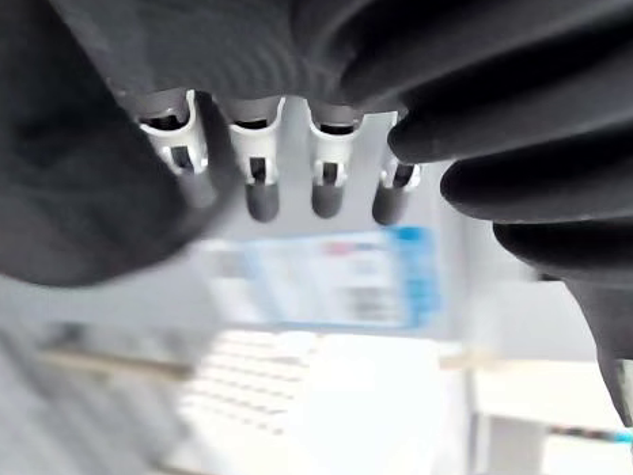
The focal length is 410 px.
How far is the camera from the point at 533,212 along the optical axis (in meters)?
0.070

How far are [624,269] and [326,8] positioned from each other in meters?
0.073

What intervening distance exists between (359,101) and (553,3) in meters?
0.031

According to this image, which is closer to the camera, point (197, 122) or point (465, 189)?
point (465, 189)

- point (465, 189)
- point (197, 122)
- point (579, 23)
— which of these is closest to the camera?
point (579, 23)

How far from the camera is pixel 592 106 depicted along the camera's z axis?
0.052 m

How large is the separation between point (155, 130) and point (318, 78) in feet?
0.163

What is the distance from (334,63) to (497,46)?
1.06 inches

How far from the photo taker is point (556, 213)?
2.68 inches

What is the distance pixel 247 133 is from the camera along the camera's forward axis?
12.4 centimetres

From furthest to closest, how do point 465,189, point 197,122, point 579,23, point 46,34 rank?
point 46,34 > point 197,122 > point 465,189 > point 579,23

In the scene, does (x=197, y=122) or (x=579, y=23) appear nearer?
(x=579, y=23)

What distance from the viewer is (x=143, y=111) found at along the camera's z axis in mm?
97

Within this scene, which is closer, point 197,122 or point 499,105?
point 499,105

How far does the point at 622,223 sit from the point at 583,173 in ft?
0.094

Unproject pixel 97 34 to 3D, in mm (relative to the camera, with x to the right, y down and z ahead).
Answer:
(-37, -34, 73)

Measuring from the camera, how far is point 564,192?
2.53 inches

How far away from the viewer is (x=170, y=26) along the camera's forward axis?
0.072m

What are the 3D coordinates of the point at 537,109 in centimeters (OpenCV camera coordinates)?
(2.8, -1.6, 5.6)

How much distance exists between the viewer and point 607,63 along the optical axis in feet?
0.162

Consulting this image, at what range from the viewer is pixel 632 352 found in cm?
13.1

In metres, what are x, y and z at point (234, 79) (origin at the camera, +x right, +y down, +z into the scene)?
(-0.016, -0.029, 0.082)
